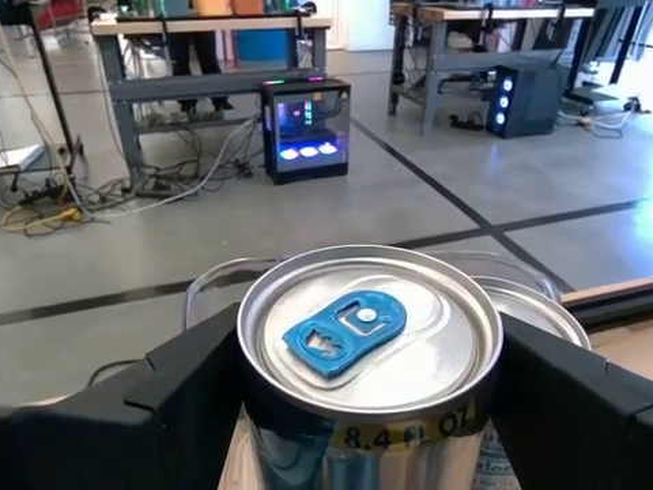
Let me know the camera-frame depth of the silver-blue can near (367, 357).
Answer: 8.1 centimetres
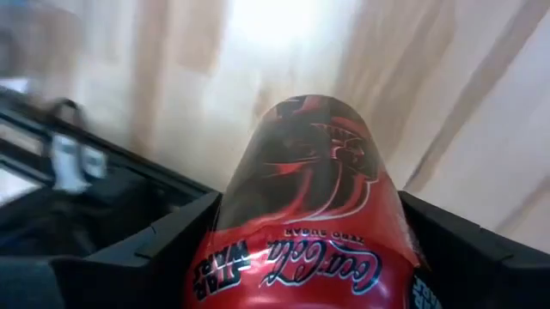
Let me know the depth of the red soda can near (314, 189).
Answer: 7.0 centimetres
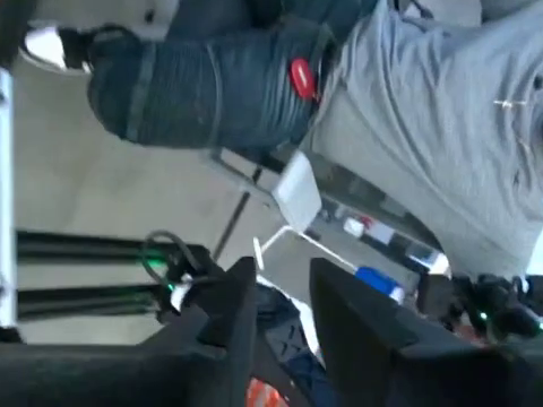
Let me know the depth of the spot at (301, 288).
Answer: 244.6 centimetres
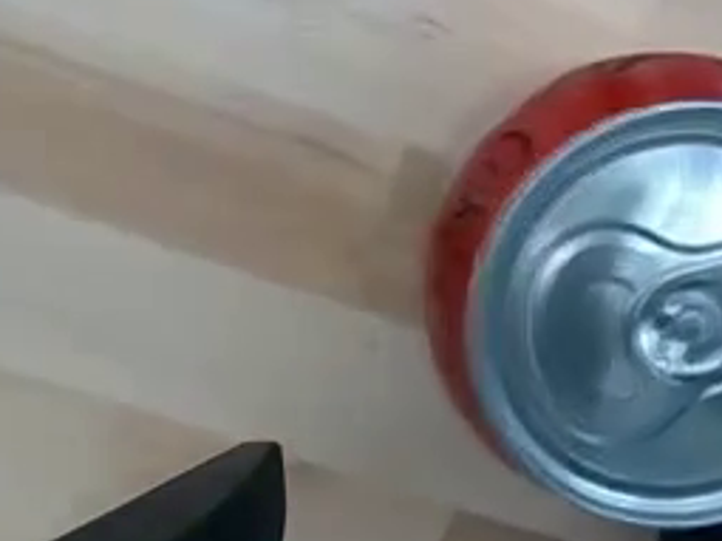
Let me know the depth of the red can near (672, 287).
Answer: 10.8 centimetres
